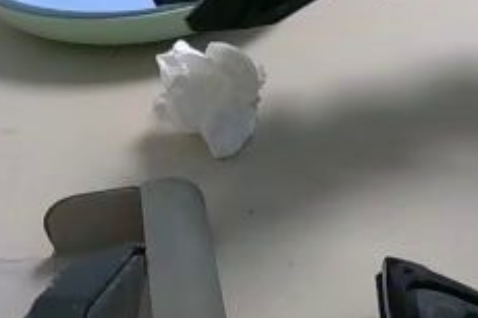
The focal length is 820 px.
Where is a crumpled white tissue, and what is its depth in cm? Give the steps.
Pixel: (213, 92)
Edges: (156, 100), (260, 100)
Apparent size = 260 - 156 = 104 px
True size: about 4.4 cm
Distance from the camera = focal length * true size / apparent size = 820 * 4.4 / 104 = 34.7 cm
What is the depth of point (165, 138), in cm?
35.5
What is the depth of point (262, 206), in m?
0.32
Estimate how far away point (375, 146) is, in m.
0.34
